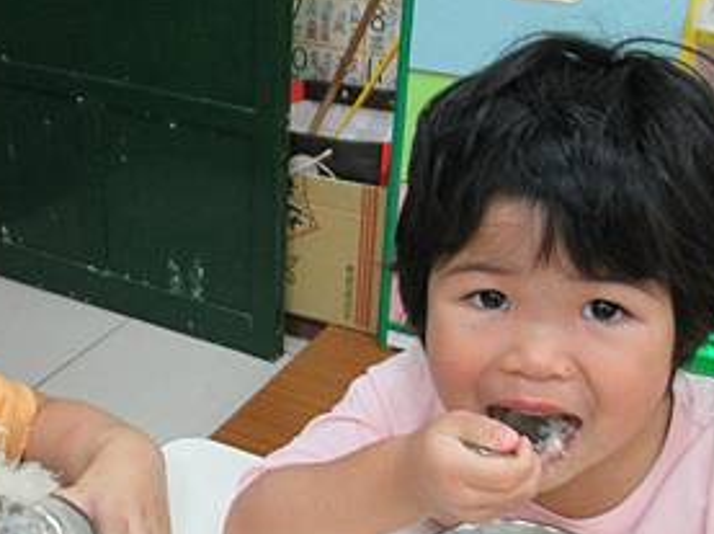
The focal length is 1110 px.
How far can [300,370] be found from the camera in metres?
2.43

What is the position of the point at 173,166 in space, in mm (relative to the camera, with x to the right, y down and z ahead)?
(-400, -220, 2414)

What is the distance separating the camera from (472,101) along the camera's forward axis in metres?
0.84

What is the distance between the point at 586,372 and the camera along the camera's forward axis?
0.77m

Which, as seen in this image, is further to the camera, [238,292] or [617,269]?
[238,292]

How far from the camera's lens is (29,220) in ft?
8.79

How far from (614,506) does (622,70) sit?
337 millimetres

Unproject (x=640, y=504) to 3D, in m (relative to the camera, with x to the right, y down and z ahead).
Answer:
(0.22, 0.19, 0.90)

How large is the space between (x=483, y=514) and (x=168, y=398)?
1.62 meters

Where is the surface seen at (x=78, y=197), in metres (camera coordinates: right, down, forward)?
(-0.66, -0.17, 2.58)

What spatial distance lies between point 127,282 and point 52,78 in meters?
0.50

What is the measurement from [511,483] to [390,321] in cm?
178

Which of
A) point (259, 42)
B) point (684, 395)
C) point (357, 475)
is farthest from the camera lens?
point (259, 42)

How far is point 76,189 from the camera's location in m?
2.57

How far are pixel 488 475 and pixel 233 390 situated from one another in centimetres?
170

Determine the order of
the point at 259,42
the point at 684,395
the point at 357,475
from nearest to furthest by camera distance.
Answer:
the point at 357,475 < the point at 684,395 < the point at 259,42

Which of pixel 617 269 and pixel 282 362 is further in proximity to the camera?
pixel 282 362

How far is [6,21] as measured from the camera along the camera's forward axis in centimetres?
251

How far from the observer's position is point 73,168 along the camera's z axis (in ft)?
8.38

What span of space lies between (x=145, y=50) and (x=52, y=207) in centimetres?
51

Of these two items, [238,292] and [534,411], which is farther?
[238,292]

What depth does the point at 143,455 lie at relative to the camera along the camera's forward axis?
85 centimetres

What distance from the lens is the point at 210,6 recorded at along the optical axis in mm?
2243
